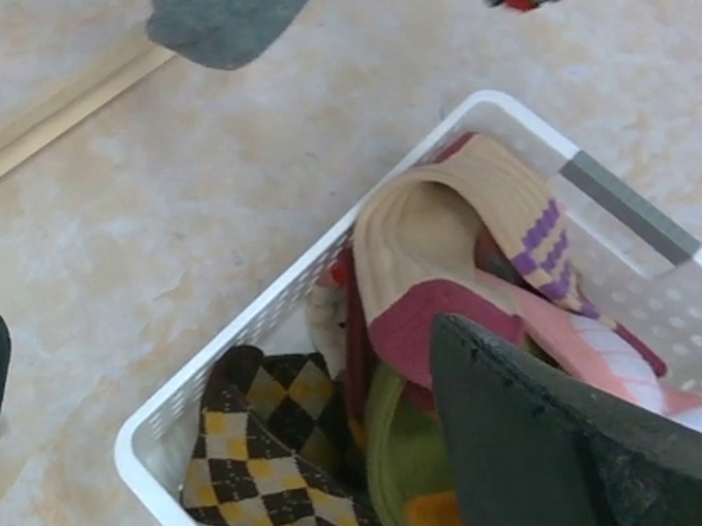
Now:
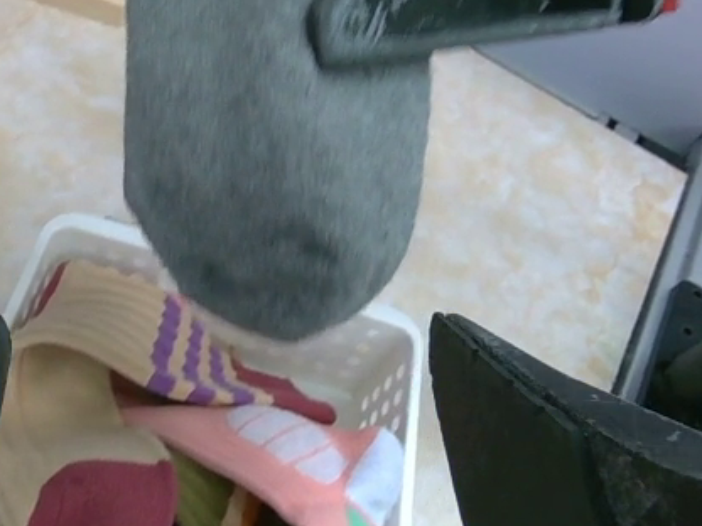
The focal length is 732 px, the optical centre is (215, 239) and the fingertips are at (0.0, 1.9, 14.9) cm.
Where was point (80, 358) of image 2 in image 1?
[465, 210]
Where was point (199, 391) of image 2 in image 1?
[553, 287]
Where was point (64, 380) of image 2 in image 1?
[443, 222]
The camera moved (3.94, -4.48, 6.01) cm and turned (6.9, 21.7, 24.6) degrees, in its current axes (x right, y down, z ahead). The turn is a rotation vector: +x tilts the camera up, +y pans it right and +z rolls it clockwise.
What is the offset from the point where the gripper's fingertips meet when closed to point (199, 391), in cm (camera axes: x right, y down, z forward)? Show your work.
Match in image 1: (553, 287)
Lens distortion: small
With the camera's turn undone = (553, 287) rotated by (-6.9, -21.7, -24.6) degrees = (271, 289)
Disparity in y = 289 − 391 = -102 px
Pixels from centre = 289 − 239 = 50 px
Depth = (focal length × move down − pixels from centre × move ahead) / disparity = (732 × (-4.48) − 50 × 6.01) / (-102) = (-3279.36 − 300.5) / (-102) = -3579.86 / (-102) = 35.1 cm
Right of the camera = (x − centre x) × depth / focal length = (199 − 215) × 35.1 / 732 = -0.8 cm
Down from the camera = (y − centre y) × depth / focal length = (391 − 239) × 35.1 / 732 = 7.3 cm
From the fingertips = (right, down, depth) − fingertips = (-0.8, 7.3, 35.1) − (0.0, 1.9, 14.9) = (-0.8, 5.4, 20.2) cm
Is that point where the fingertips would close? no
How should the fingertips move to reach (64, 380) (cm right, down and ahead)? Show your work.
Match in image 1: (443, 222)
Lens distortion: small
With the camera's turn undone = (443, 222) rotated by (-6.9, -21.7, -24.6) degrees = (159, 276)
Disparity in y = 276 − 380 = -104 px
Pixels from centre = 276 − 239 = 37 px
Depth = (focal length × move down − pixels from centre × move ahead) / disparity = (732 × (-4.48) − 37 × 6.01) / (-104) = (-3279.36 − 222.37) / (-104) = -3501.73 / (-104) = 33.7 cm
Right of the camera = (x − centre x) × depth / focal length = (64 − 215) × 33.7 / 732 = -7.0 cm
Down from the camera = (y − centre y) × depth / focal length = (380 − 239) × 33.7 / 732 = 6.5 cm
From the fingertips = (right, down, depth) − fingertips = (-7.0, 6.5, 33.7) − (0.0, 1.9, 14.9) = (-7.0, 4.6, 18.8) cm
Is that point where the fingertips would close? no
